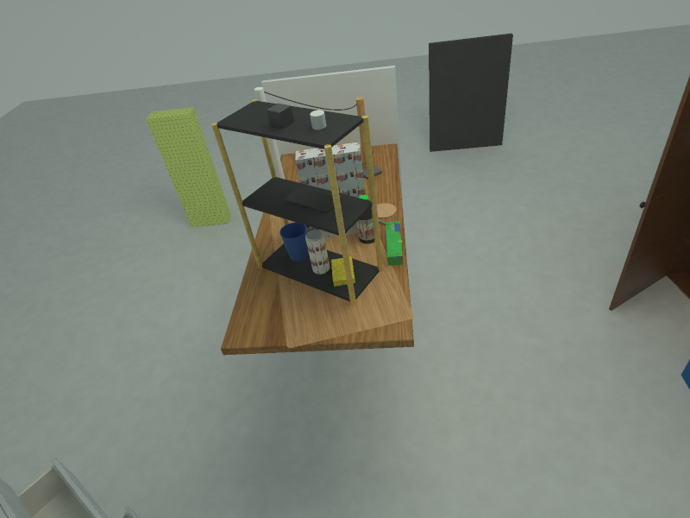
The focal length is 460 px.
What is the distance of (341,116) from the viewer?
3.611ft

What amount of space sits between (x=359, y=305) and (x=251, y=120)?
22.11 inches

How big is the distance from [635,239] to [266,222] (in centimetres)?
152.7

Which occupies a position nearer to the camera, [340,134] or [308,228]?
[340,134]

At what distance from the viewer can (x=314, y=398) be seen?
6.764 feet

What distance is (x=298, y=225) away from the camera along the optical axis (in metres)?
1.444

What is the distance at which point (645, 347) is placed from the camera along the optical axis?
2.046m

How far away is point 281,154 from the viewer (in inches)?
80.58

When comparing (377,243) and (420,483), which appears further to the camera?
(420,483)

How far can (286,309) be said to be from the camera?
1.312 meters

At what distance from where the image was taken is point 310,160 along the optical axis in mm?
1357

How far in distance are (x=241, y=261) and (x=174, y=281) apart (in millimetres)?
416

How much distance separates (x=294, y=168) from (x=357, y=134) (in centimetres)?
30.7

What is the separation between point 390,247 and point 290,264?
0.315 meters

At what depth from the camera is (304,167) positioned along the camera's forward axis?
1373 mm

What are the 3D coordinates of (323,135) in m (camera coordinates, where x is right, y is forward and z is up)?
(-0.049, 1.032, 0.273)

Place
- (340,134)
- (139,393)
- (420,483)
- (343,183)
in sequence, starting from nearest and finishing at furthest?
(340,134)
(343,183)
(420,483)
(139,393)

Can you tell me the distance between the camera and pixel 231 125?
1.141 meters

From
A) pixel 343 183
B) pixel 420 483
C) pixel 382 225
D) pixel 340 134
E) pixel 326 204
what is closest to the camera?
pixel 340 134

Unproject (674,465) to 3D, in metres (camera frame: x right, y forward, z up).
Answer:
(1.179, 1.661, -0.740)

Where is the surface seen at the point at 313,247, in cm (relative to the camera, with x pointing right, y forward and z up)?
(-9.0, 132.1, 3.3)

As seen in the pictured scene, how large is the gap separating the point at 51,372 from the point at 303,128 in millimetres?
2109
